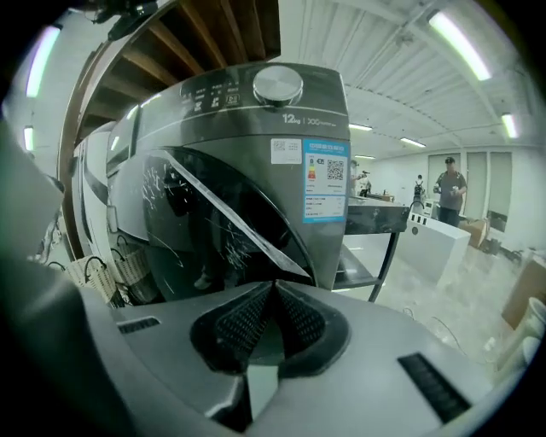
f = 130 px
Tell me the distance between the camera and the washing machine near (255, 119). 146 millimetres
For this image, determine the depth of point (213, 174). 147 millimetres
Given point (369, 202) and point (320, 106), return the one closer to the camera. point (320, 106)
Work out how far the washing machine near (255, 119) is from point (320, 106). 93 millimetres
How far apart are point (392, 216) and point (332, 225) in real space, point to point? 628 millimetres
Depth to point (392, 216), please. 529 millimetres
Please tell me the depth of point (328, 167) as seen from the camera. 159 millimetres
